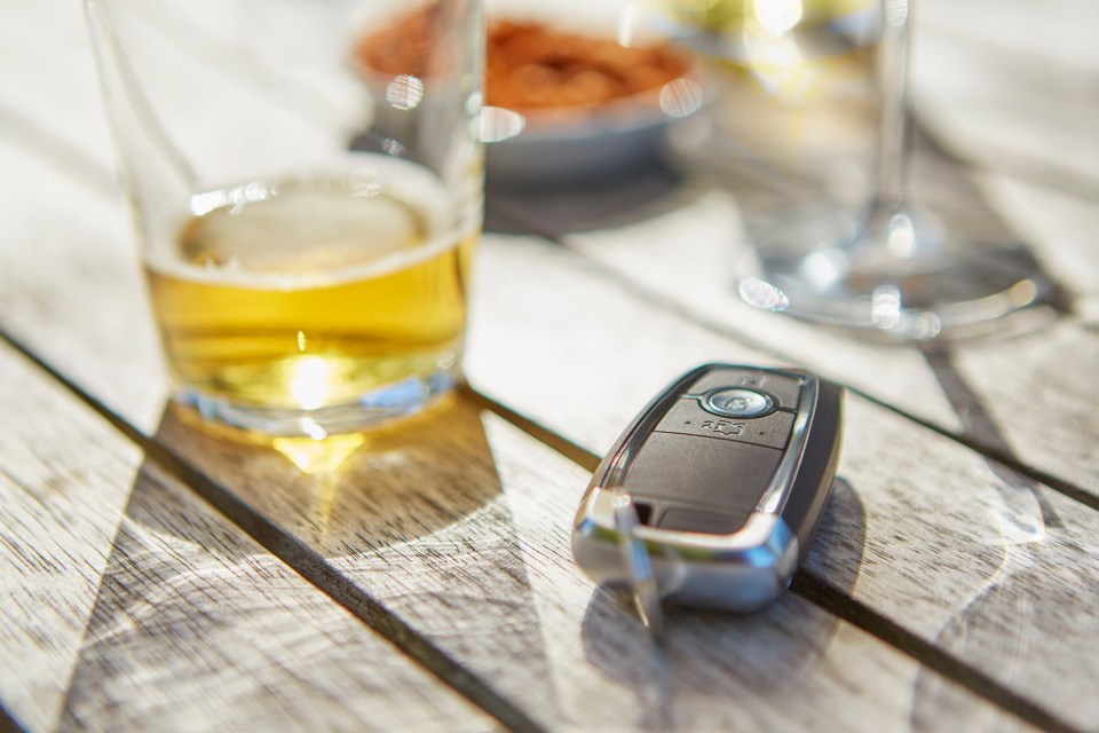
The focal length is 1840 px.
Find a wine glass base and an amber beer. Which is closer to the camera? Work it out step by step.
Wine glass base: at (892, 278), depth: about 46.7 cm
Amber beer: at (315, 289), depth: about 39.2 cm
Depths: 39.2 < 46.7
Closer: amber beer
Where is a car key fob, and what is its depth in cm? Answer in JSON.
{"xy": [714, 488], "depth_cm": 33.3}
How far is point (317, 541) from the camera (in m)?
0.367
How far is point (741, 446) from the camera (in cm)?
34.5
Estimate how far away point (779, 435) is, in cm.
34.8
